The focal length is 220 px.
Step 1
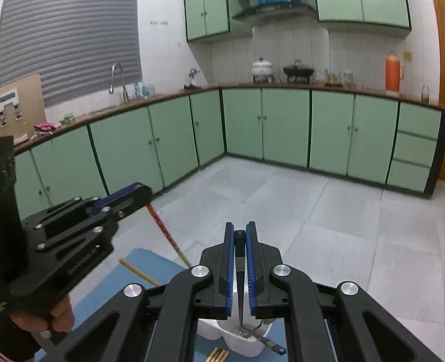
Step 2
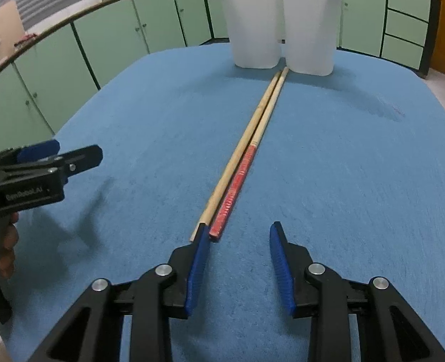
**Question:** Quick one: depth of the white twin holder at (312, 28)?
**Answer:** Its depth is about 0.6 ft.

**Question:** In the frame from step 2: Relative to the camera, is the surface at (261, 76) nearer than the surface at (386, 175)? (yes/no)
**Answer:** No

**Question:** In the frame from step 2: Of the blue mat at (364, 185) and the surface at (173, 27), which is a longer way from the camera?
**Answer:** The surface at (173, 27) is the farther one.

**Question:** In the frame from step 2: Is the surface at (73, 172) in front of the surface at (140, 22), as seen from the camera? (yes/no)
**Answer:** Yes

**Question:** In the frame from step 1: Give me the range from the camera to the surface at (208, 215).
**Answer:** Its depth is about 5.0 ft.

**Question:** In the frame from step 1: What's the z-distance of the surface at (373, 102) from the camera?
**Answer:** The camera is 4.2 ft from the surface at (373, 102).

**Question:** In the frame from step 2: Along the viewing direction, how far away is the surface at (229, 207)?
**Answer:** It's 0.5 ft away.

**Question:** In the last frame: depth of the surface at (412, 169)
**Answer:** Approximately 0.4 ft.

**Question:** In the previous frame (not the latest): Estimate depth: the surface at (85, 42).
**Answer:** Estimated at 4.5 ft.

